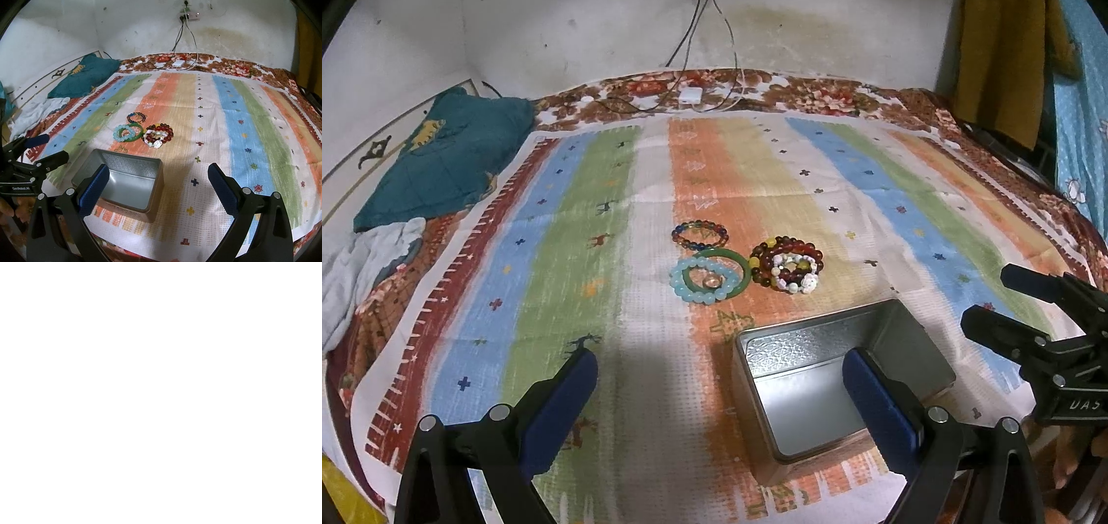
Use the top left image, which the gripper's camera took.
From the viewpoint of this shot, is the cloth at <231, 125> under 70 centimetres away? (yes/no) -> Yes
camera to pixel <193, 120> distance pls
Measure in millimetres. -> 367 millimetres
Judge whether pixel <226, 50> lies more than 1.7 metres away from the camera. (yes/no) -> No
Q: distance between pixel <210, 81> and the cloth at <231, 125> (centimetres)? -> 37.9 centimetres
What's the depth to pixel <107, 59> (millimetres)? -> 913 millimetres
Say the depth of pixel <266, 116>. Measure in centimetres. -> 34.8 centimetres
